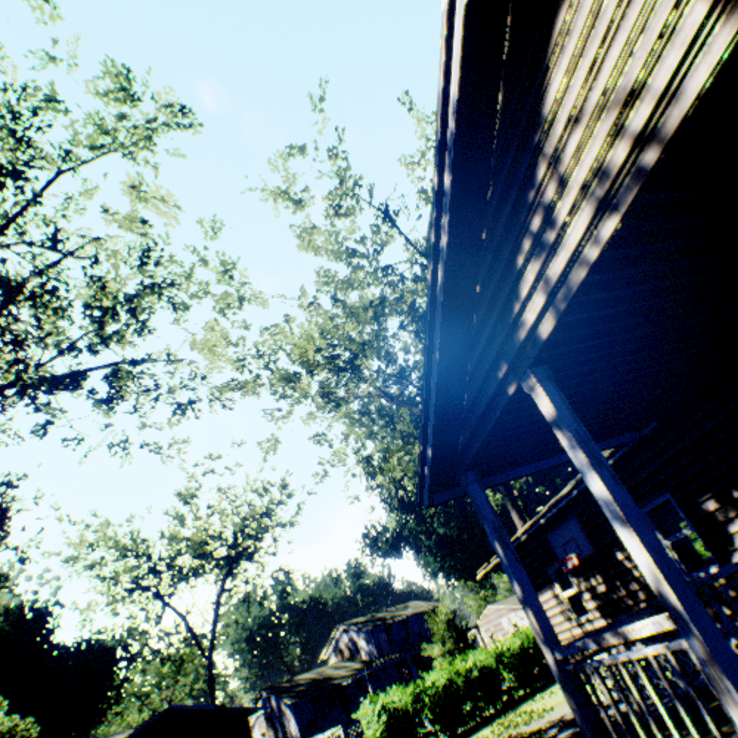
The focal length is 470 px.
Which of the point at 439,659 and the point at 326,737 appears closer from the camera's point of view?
the point at 439,659

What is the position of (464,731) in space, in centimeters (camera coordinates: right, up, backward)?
(384, -1449, -1819)

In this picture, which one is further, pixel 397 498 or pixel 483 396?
pixel 397 498

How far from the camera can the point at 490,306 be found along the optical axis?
5.25 metres

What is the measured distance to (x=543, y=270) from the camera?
169 inches

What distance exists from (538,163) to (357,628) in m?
55.0

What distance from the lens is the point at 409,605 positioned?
57.0 metres

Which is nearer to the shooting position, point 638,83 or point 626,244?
point 638,83

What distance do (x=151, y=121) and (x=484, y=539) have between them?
4505 centimetres

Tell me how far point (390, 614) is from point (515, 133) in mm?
57923

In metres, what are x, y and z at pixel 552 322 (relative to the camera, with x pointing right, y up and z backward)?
(1.72, 0.43, -4.31)

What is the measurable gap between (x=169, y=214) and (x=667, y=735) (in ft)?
62.1

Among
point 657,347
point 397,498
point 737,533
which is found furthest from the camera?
point 397,498

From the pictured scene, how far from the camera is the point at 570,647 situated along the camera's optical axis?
5087 millimetres

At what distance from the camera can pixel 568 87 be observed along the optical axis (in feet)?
11.9

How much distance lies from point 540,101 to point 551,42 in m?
0.40

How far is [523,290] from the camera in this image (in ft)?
15.2

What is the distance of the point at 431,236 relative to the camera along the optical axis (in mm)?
4973

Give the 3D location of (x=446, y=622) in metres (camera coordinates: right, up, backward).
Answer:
(4.19, -13.52, -24.51)

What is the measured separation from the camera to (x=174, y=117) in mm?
15153

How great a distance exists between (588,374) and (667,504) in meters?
16.1

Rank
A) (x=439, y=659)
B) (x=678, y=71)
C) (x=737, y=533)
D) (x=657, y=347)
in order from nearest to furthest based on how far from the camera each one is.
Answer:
(x=678, y=71)
(x=657, y=347)
(x=737, y=533)
(x=439, y=659)

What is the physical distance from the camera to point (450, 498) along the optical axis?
23.2 ft
